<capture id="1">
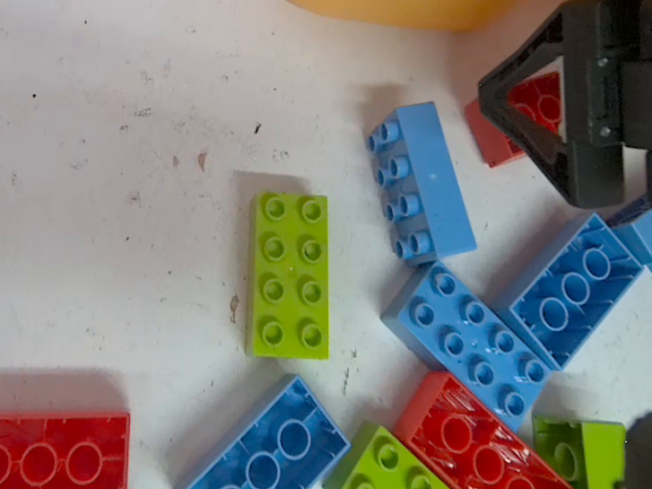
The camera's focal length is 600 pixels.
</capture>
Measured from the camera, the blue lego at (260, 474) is 248 millimeters away.
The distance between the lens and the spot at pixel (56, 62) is 260 millimeters.
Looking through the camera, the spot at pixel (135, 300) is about 258 millimeters away.
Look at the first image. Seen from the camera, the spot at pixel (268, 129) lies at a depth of 287 millimeters.
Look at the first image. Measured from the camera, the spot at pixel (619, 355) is 320 millimeters away.
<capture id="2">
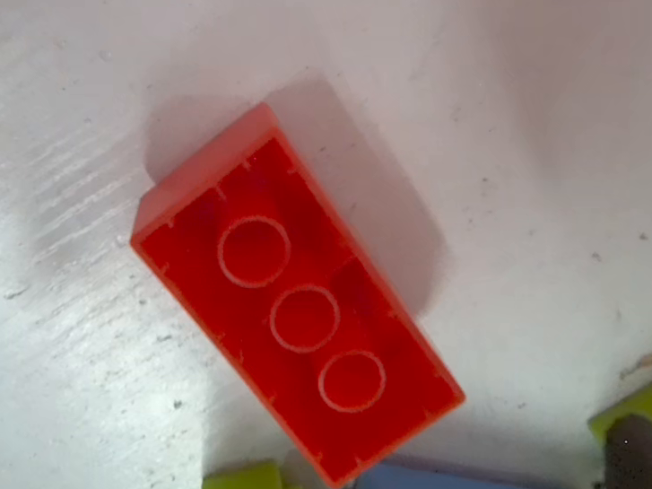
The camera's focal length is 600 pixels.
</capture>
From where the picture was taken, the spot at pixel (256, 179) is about 106 millimeters away.
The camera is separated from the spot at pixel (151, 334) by 135 millimeters.
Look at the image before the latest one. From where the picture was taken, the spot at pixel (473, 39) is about 327 millimeters away.
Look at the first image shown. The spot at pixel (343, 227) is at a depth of 291 millimeters.
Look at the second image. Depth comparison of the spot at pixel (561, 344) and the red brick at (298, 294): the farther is the spot at pixel (561, 344).
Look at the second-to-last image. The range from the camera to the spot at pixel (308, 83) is 296 millimeters.
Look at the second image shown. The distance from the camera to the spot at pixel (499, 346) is 155 millimeters.
